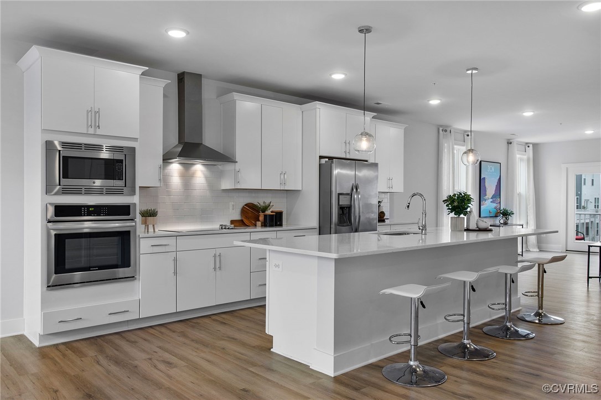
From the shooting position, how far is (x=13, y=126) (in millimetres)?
4133

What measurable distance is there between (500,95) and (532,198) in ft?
18.9

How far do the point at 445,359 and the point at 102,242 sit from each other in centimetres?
311

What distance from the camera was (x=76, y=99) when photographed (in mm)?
3973

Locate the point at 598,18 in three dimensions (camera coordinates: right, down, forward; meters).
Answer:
(2.36, -1.44, 3.62)

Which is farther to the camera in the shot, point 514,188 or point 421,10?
point 514,188

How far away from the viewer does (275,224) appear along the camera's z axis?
5.74m

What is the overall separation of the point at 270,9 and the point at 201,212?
2.70 metres

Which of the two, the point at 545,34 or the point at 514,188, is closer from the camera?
the point at 545,34

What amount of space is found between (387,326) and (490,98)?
4.22 metres

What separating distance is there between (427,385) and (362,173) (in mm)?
3504

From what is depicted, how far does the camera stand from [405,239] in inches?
155

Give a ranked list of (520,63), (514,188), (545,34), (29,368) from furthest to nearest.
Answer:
(514,188) > (520,63) > (545,34) > (29,368)

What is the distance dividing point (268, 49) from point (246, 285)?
2555mm

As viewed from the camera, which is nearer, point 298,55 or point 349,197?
point 298,55

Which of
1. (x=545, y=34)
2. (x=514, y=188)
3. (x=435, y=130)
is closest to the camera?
(x=545, y=34)

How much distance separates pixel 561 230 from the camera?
1091cm

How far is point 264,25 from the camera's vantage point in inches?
150

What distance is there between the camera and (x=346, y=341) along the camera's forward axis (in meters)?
3.34

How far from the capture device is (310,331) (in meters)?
3.41

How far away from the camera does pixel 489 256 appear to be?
16.4 ft

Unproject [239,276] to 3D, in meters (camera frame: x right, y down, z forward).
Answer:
(-0.68, 0.86, 5.11)

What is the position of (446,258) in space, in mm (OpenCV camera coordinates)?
(1382, 556, 4332)
